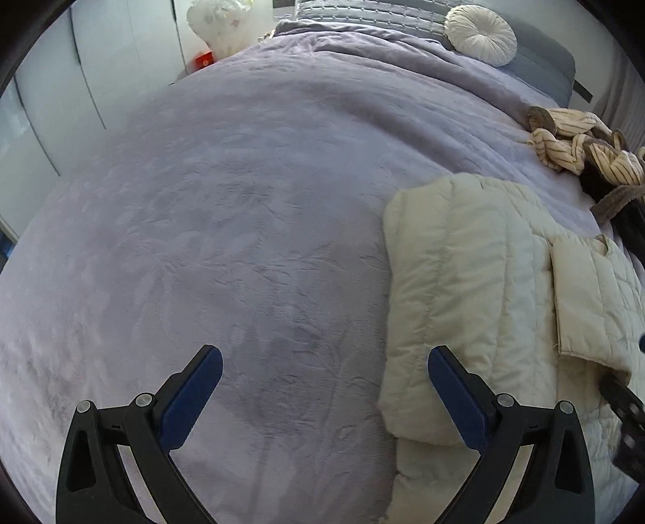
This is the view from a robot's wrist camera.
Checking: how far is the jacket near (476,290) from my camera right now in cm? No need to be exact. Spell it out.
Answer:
Twelve centimetres.
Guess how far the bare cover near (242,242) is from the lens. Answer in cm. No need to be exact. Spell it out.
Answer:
Eighteen centimetres.
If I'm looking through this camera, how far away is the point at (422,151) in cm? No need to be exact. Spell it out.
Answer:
Twenty-seven centimetres.
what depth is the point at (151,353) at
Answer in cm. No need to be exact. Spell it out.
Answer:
Fourteen centimetres.
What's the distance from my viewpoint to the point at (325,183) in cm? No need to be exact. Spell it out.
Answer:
Twenty-two centimetres.
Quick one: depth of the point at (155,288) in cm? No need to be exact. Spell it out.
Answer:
Sixteen centimetres.
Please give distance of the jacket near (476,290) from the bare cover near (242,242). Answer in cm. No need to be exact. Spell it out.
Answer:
Seventeen centimetres.
